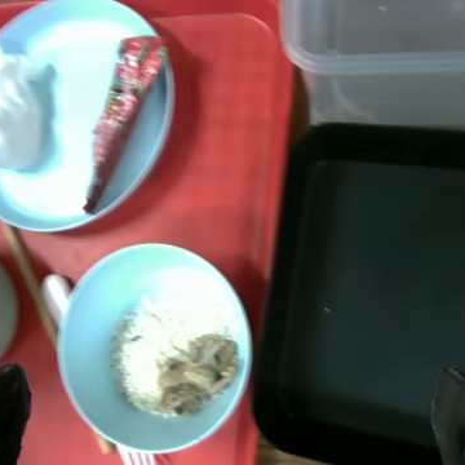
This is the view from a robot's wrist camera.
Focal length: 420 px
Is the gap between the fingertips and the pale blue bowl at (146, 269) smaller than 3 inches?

No.

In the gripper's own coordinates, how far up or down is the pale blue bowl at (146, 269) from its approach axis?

Down by 2.4 inches.

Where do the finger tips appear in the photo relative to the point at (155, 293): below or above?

Below.

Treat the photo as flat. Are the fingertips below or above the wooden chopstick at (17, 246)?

Below.

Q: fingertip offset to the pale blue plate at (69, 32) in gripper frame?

Left by 5.1 inches, up by 3.1 inches, forward by 11.6 inches.

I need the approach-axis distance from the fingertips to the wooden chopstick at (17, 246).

Roughly 8.5 inches.

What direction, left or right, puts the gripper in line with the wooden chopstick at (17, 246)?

Left.

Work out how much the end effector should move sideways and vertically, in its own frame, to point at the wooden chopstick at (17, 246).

Left by 6.5 inches, down by 2.9 inches.

